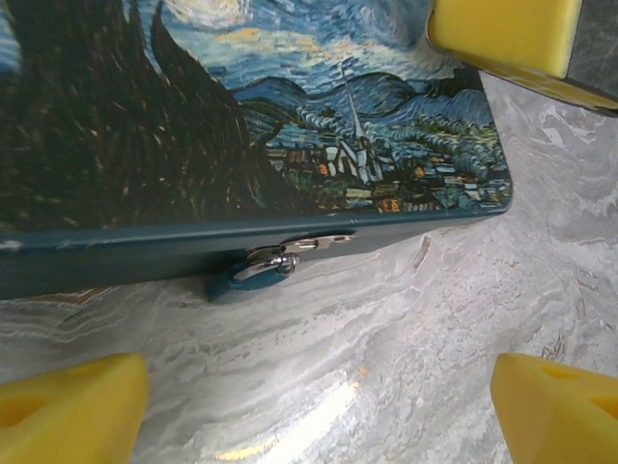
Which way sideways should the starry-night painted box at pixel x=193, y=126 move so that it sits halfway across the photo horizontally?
Right.
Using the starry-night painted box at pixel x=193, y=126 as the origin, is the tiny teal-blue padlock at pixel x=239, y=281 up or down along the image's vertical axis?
Down.
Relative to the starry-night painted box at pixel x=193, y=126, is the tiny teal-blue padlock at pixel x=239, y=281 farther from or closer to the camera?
Farther.
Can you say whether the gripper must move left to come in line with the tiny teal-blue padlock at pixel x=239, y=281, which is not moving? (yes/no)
Yes.
